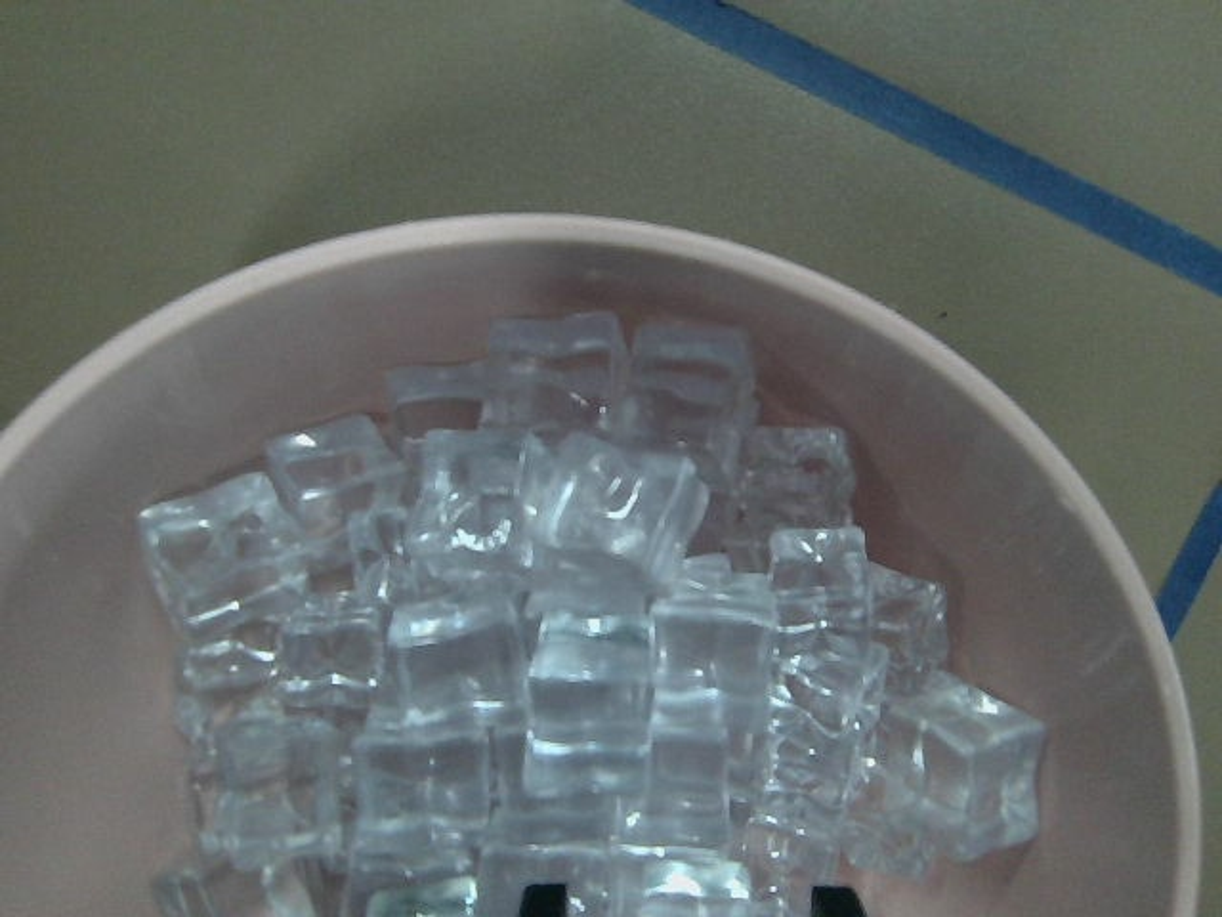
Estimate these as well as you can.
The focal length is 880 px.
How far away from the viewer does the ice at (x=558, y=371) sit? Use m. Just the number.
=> 0.156
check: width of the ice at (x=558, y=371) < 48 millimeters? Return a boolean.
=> True
